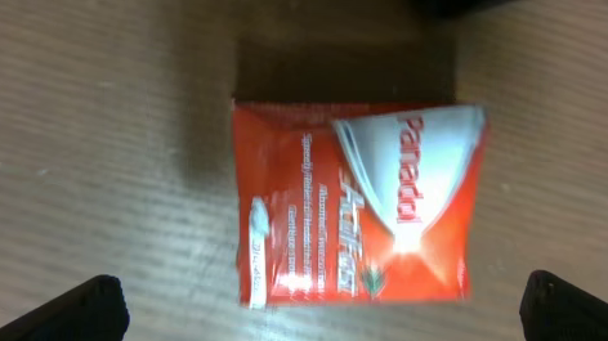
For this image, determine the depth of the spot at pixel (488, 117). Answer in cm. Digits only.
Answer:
17.0
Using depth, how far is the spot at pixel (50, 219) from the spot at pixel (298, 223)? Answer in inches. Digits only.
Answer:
4.0
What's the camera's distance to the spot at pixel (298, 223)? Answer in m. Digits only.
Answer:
0.138
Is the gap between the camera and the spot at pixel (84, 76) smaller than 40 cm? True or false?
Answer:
true
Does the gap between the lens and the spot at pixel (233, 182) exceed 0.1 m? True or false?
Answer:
true
